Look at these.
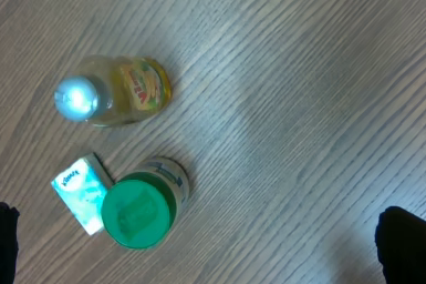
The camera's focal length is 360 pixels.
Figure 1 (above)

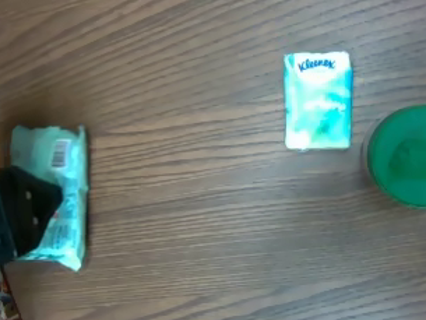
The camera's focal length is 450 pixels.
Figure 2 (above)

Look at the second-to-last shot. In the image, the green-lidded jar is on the left.
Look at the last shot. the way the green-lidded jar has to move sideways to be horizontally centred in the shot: left.
